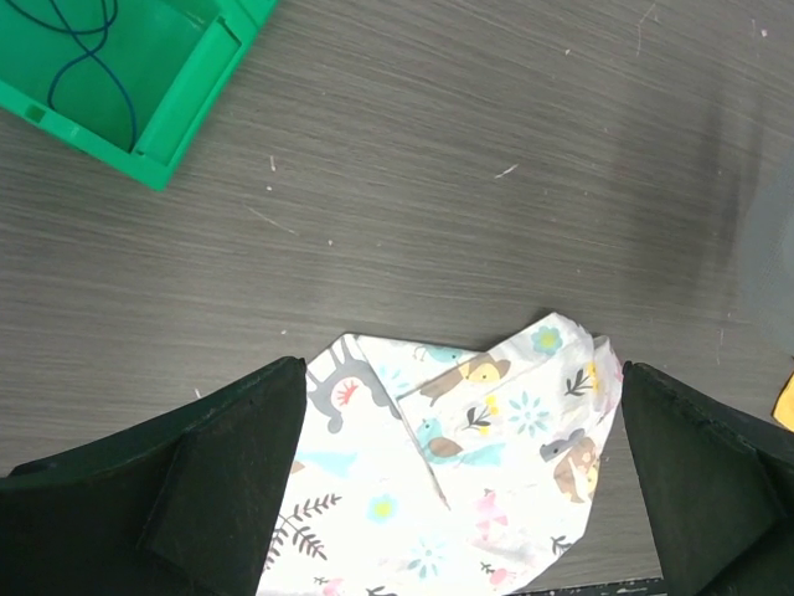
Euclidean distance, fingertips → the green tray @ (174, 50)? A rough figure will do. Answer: 32 cm
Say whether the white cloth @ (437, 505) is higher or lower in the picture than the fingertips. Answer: lower
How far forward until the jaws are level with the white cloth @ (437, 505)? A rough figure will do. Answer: 7 cm
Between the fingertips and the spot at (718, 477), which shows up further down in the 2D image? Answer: the spot at (718, 477)
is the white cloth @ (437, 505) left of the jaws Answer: yes
